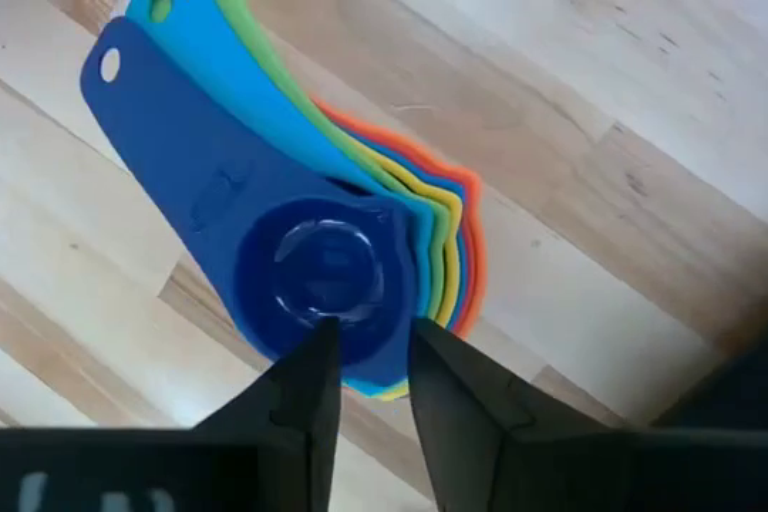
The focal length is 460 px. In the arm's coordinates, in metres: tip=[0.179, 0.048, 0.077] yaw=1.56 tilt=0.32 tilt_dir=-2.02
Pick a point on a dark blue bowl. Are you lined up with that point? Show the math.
Dark blue bowl: pixel (316, 278)
Going straight down, the gripper lands at: (385, 323)
Error right in the image ≈ -0.021 m
Error up in the image ≈ 0.010 m
Image right, in the arm's axes = (cos(yaw), sin(yaw)) = (cos(1.56), sin(1.56)) = (0.011, 1.000)
Image up, in the arm's axes = (-sin(yaw), cos(yaw)) = (-1.000, 0.011)
Move = error right × image right + error up × image up = -0.021 × (0.011, 1.000) + 0.010 × (-1.000, 0.011) = (-0.010, -0.021) m
Goal = tip + move = (0.179, 0.048) + (-0.010, -0.021) = (0.169, 0.027) m
Length of the move = √((-0.010)² + (-0.021)²) = 0.023 m
Lined up (within 0.02 m)? 0.023 ≥ 0.02, so no
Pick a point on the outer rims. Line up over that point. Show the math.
Outer rims: pixel (447, 256)
Going straight down, the gripper lands at: (385, 323)
Error right in the image ≈ 0.014 m
Error up in the image ≈ 0.017 m
Image right, in the arm's axes = (cos(yaw), sin(yaw)) = (cos(1.56), sin(1.56)) = (0.011, 1.000)
Image up, in the arm's axes = (-sin(yaw), cos(yaw)) = (-1.000, 0.011)
Move = error right × image right + error up × image up = 0.014 × (0.011, 1.000) + 0.017 × (-1.000, 0.011) = (-0.017, 0.014) m
Goal = tip + move = (0.179, 0.048) + (-0.017, 0.014) = (0.162, 0.062) m
Length of the move = √((-0.017)² + 0.014²) = 0.022 m
Already lined up (within 0.02 m)? 0.022 ≥ 0.02, so no
